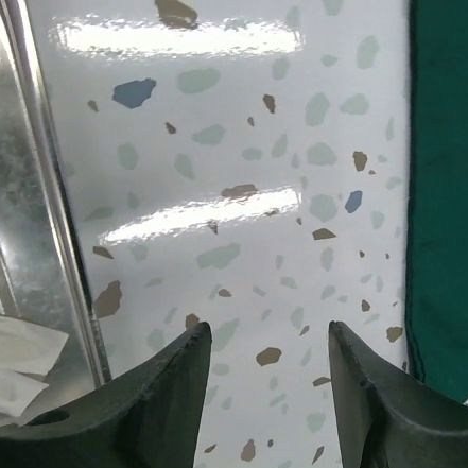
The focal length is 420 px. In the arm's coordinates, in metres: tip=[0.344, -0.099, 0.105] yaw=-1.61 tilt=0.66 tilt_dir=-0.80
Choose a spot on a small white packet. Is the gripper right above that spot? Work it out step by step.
Small white packet: pixel (4, 392)
Where the gripper would land: (194, 246)
Offset right in the image ≈ -0.099 m
Offset up in the image ≈ -0.055 m
Image right, in the arm's axes = (cos(yaw), sin(yaw)) = (cos(-1.61), sin(-1.61)) = (-0.039, -0.999)
Image up, in the arm's axes = (-sin(yaw), cos(yaw)) = (0.999, -0.039)
Move = offset right · image right + offset up · image up = -0.099 · (-0.039, -0.999) + (-0.055) · (0.999, -0.039) = (-0.051, 0.101) m
Goal = tip + move = (0.344, -0.099) + (-0.051, 0.101) = (0.293, 0.002) m
Distance to move = √((-0.051)² + 0.101²) = 0.113 m
Lined up (within 0.02 m)? 0.113 ≥ 0.02, so no
